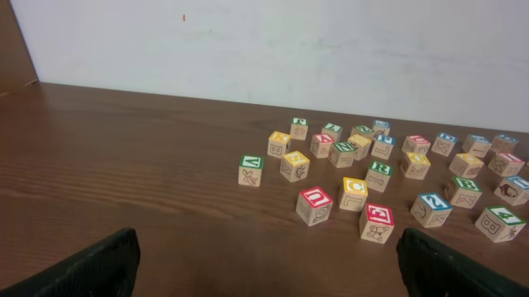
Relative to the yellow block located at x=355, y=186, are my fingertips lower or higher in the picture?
The fingertips are lower in the picture.
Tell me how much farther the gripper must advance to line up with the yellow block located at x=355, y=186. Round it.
8 in along the approach axis.
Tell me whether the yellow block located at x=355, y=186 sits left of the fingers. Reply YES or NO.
NO.
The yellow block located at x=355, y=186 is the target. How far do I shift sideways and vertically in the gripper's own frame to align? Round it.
Shift 4 in right and 5 in down.
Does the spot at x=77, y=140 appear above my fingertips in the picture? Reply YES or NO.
YES.
